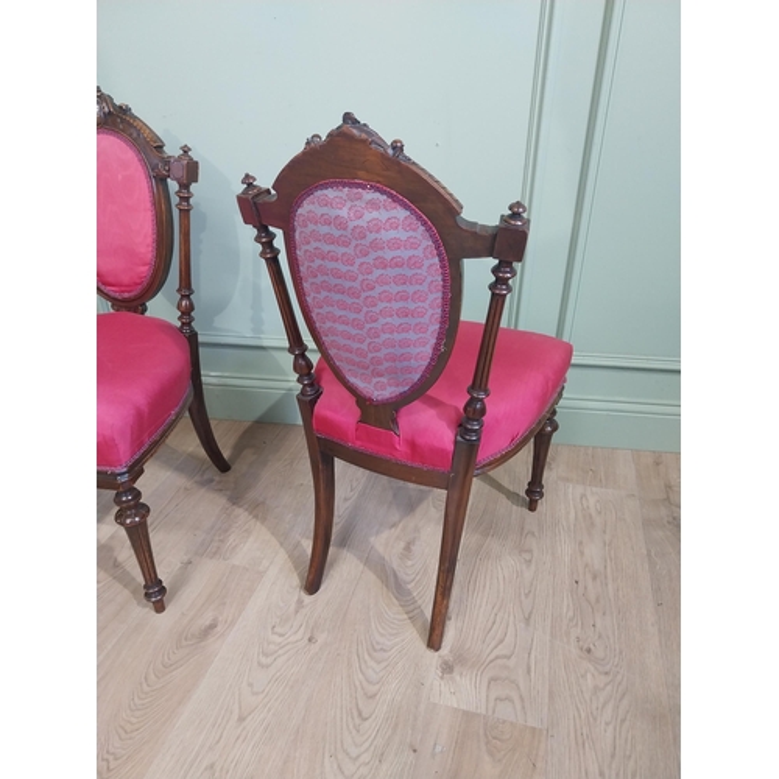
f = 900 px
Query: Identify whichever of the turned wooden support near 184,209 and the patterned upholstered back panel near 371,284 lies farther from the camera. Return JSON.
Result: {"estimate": "turned wooden support"}
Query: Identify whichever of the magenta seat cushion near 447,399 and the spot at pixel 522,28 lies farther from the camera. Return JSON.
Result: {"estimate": "spot at pixel 522,28"}
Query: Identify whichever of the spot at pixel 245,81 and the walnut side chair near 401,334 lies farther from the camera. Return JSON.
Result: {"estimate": "spot at pixel 245,81"}
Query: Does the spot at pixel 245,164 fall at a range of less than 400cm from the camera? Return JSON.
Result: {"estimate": true}
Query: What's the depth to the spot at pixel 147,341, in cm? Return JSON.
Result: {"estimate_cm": 187.1}
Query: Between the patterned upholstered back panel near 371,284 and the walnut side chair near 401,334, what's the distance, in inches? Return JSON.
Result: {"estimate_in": 3.9}
